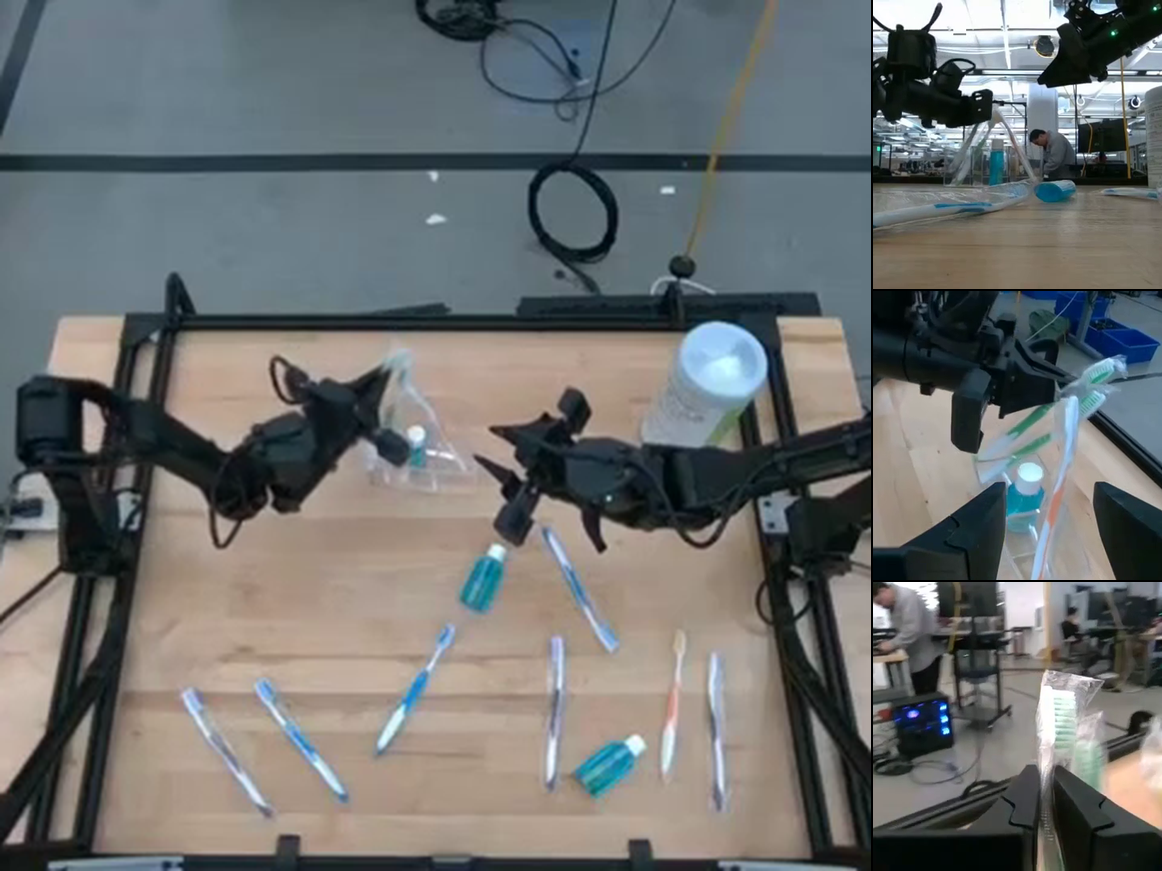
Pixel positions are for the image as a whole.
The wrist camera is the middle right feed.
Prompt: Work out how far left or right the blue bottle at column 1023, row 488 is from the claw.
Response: 1.0 cm left.

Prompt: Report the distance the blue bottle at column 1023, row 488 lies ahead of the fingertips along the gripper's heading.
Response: 12.3 cm.

